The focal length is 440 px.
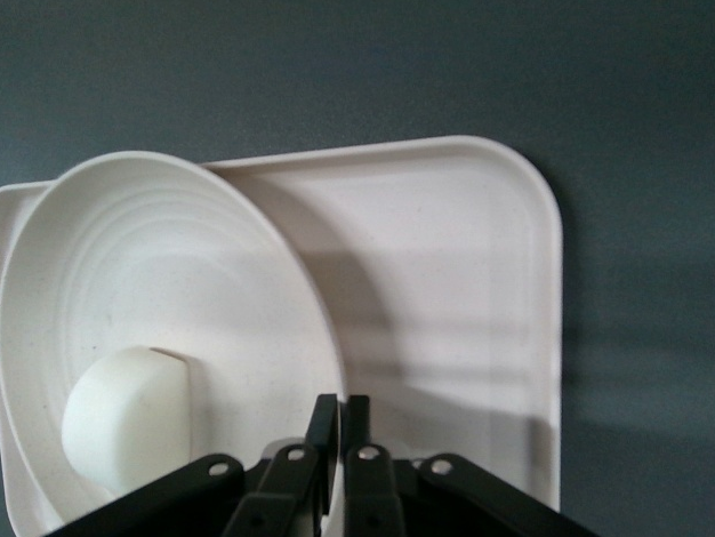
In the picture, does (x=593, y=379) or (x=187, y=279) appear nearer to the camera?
(x=593, y=379)

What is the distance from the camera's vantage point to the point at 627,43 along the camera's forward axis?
0.456 feet

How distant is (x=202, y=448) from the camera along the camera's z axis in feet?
0.63

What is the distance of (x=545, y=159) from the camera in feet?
0.49

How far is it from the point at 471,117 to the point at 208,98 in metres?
0.12

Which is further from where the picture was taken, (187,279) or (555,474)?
(187,279)

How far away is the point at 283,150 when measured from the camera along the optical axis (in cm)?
18.7

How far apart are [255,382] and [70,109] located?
0.582 feet

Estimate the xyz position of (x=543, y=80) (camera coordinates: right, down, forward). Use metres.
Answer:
(0.063, -0.064, 0.149)

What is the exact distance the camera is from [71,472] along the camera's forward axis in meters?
0.20

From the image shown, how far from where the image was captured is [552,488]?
15.6cm

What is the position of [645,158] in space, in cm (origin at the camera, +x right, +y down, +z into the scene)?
(9.2, -3.5, 14.0)

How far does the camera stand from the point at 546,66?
14.8 cm

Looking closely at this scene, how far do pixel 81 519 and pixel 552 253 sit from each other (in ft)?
0.48

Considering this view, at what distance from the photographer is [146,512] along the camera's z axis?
0.310 feet

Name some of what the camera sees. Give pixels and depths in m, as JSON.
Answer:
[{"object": "plate", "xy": [142, 258], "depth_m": 0.192}, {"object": "bun", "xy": [125, 418], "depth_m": 0.163}, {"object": "tray", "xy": [450, 281], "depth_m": 0.163}]

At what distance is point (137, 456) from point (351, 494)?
0.11 metres

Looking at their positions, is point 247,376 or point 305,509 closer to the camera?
point 305,509
